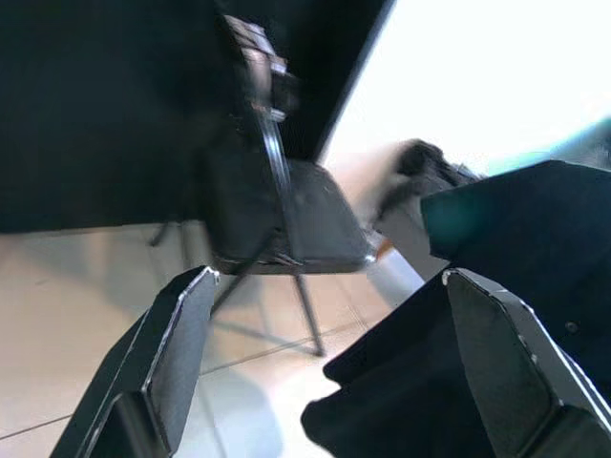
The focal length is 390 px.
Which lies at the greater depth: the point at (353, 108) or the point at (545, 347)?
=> The point at (353, 108).
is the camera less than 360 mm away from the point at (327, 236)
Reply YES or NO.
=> NO.
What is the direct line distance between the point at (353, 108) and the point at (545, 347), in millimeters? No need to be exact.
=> 1059 mm.
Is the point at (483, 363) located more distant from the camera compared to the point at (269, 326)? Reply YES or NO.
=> NO.
